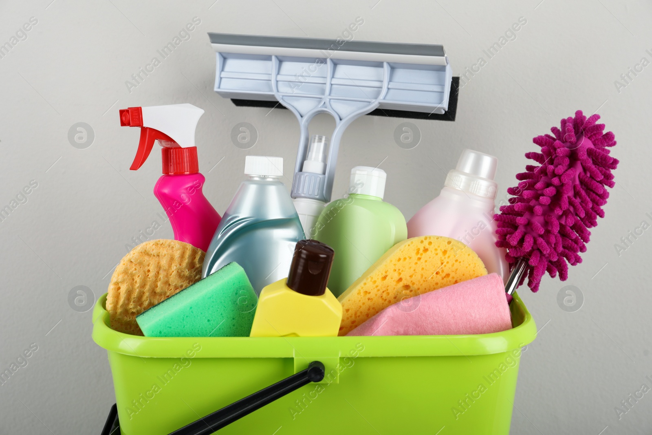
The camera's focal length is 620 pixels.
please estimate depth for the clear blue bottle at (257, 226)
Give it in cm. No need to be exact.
Somewhere near 50 cm.

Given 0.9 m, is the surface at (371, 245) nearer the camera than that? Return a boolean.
True

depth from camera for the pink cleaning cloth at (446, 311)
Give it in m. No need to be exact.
Depth: 0.44 m.

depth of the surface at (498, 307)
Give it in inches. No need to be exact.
Looks like 18 in.

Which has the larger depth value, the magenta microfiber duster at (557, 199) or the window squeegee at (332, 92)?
I'd go with the window squeegee.

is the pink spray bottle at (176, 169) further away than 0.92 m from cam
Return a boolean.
False

